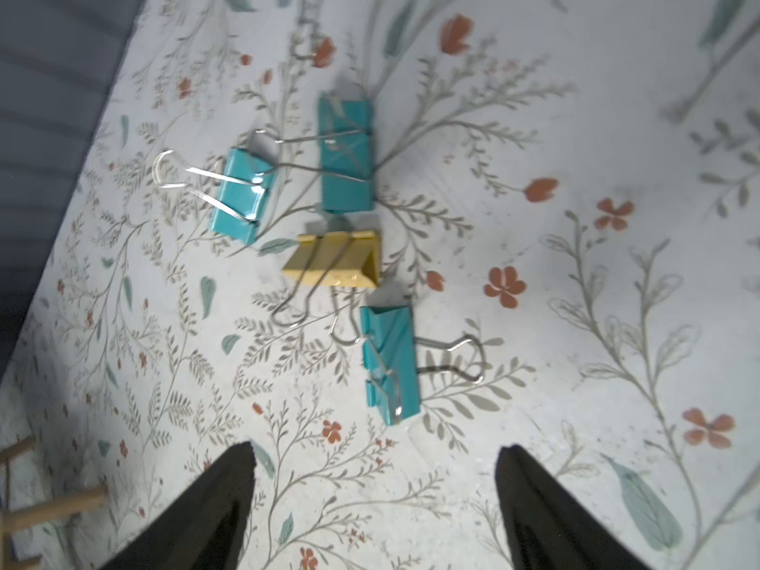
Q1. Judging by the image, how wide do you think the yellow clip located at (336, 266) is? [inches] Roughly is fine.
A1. 1 inch

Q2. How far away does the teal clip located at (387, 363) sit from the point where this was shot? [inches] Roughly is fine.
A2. 6 inches

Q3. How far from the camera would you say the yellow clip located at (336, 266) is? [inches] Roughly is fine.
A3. 6 inches

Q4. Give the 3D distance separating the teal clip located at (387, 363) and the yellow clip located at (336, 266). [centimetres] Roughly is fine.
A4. 5 centimetres

